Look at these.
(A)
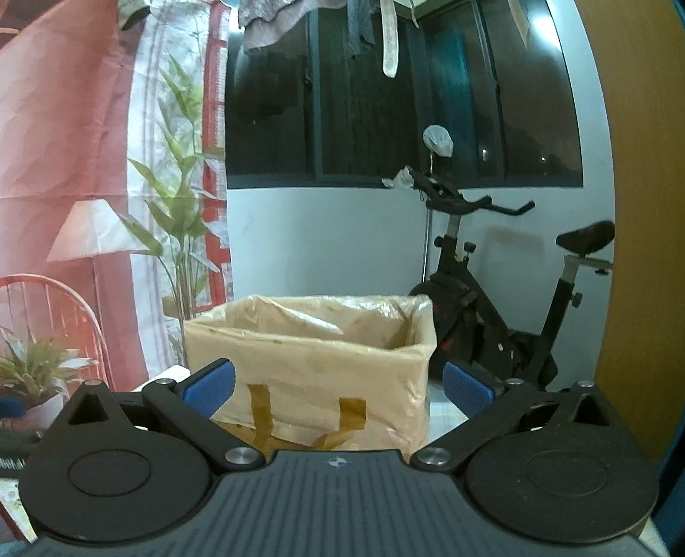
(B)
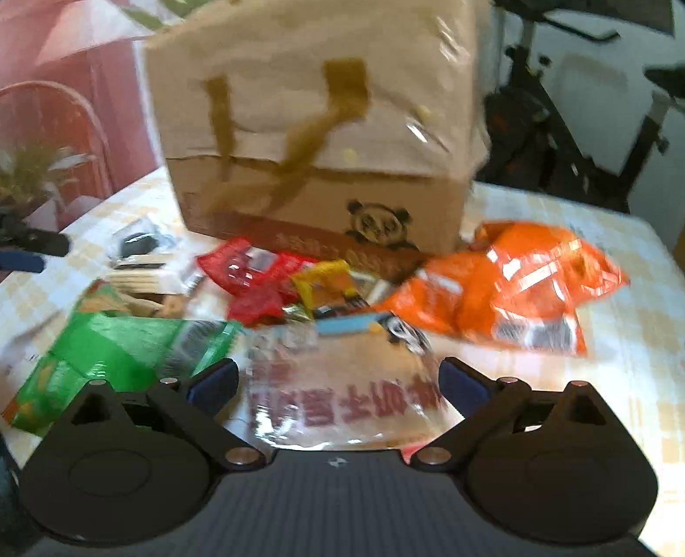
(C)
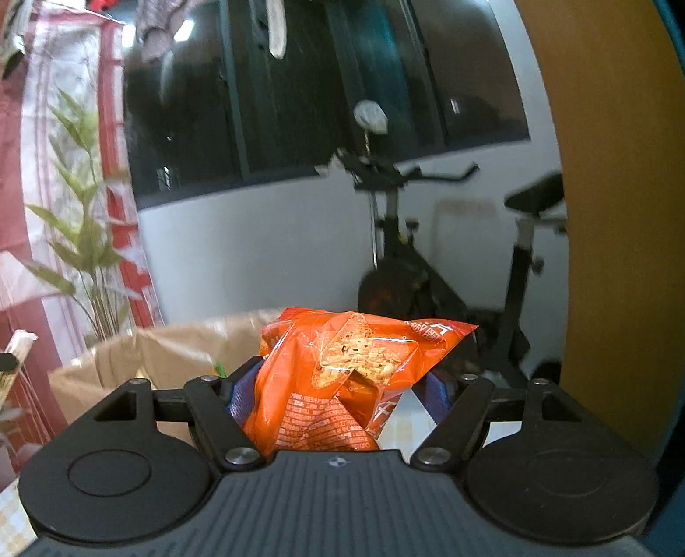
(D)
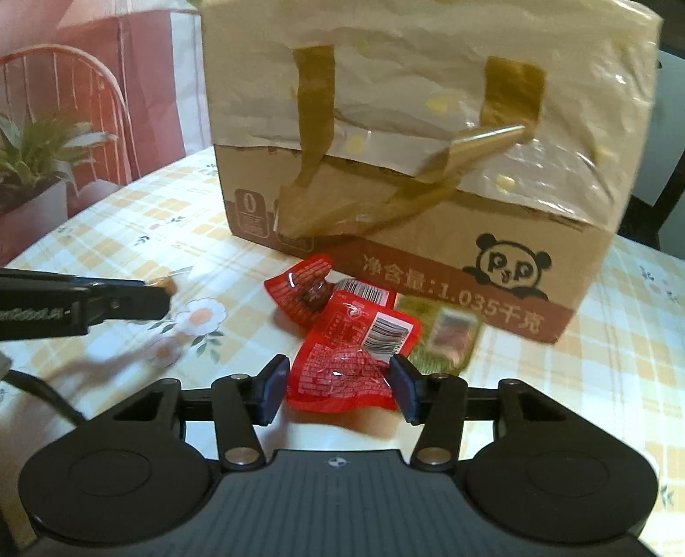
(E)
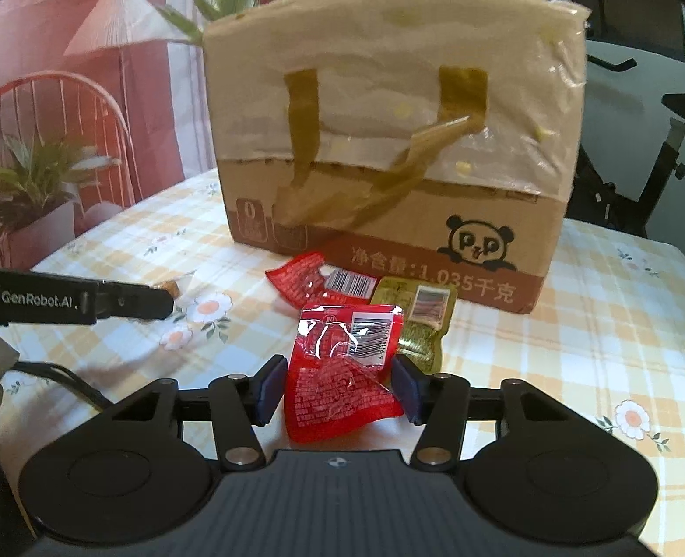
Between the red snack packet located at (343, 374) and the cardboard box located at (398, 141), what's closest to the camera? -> the red snack packet
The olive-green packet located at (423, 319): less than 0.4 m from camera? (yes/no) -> yes
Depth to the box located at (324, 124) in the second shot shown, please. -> about 0.2 m
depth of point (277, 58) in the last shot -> about 0.2 m
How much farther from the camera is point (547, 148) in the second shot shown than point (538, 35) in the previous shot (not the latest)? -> 0.9 m
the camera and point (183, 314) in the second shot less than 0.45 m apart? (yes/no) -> yes
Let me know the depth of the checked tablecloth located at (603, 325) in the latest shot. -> about 0.2 m
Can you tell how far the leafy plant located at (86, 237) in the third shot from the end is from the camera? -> about 0.7 m
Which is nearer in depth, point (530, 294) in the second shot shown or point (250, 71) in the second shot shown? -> point (530, 294) in the second shot shown
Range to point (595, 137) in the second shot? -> about 0.9 m
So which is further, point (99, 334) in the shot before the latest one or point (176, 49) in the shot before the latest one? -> point (176, 49) in the shot before the latest one
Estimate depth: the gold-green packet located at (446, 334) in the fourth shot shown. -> about 0.2 m
